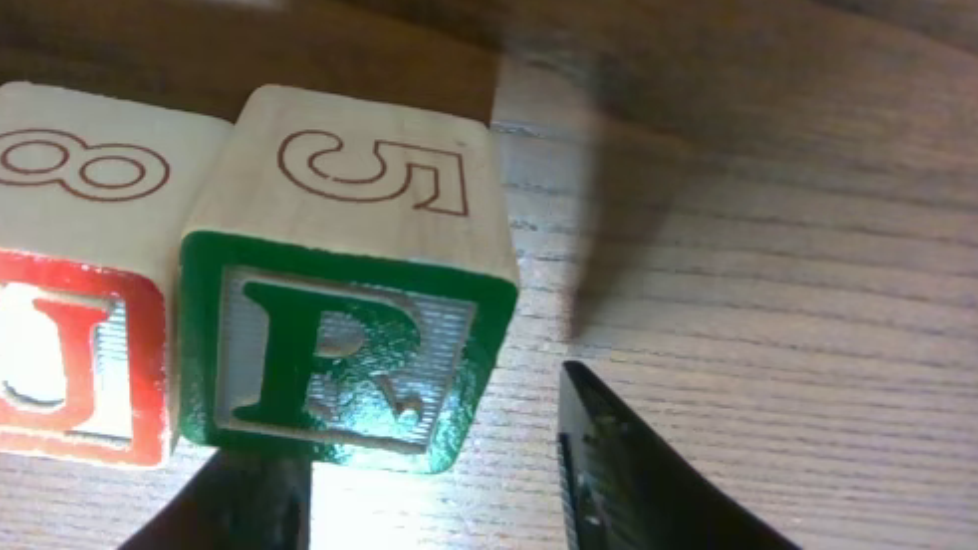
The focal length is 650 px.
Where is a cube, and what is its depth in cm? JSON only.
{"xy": [351, 268], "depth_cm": 5.6}
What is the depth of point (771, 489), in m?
0.123
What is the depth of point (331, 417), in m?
0.065
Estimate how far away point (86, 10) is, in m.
0.075
